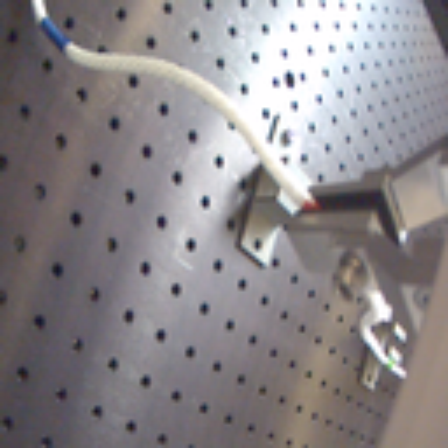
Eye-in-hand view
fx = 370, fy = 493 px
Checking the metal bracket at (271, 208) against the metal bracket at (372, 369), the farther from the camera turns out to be the metal bracket at (372, 369).
